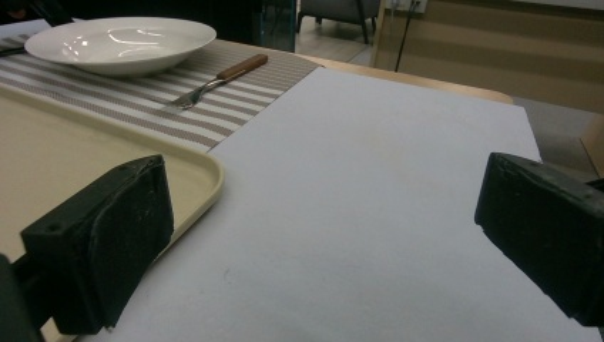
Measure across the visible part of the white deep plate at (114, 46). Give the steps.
Real span ≈ 19.0 cm
Edges: (26, 47), (202, 47)
Apparent span = 202 - 26 = 176 px
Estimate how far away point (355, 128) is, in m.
0.300
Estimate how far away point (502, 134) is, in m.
0.305
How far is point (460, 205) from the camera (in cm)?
21.8
